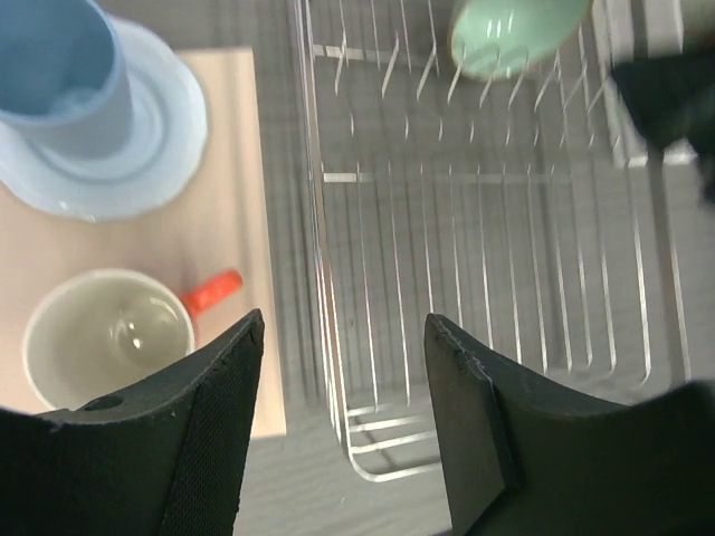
**Question:** Locate the dish rack and estimate the distance from the camera (centimeters). Answer "N/A" if you can't see it.
**Answer:** <469, 279>, 42.6 cm

**Question:** Can you measure the point at <402, 519> to the point at <661, 389>?
**Answer:** roughly 34.6 cm

**Question:** The point at <682, 97> or the point at <399, 229>, farther from camera?
**Answer:** the point at <399, 229>

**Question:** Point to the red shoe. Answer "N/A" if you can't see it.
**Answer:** N/A

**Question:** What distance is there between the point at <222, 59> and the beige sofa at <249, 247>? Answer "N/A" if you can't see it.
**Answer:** N/A

